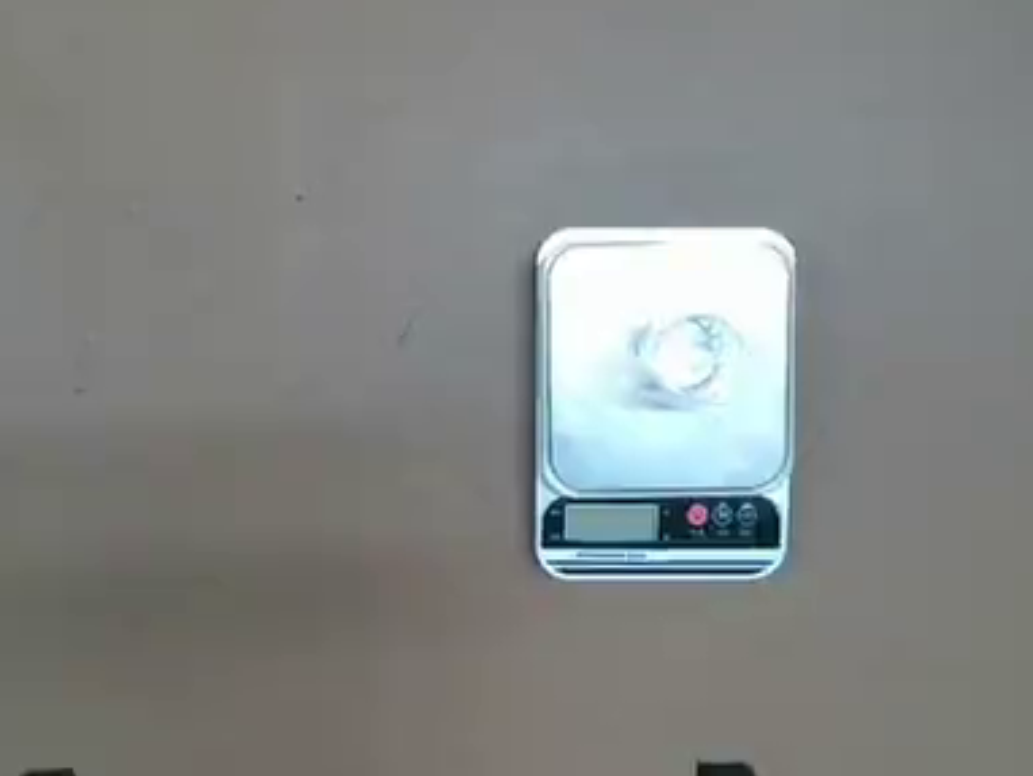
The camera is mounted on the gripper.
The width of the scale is 14.3 centimeters.
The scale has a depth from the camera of 58.5 centimeters.
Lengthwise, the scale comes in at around 20.0 centimeters.
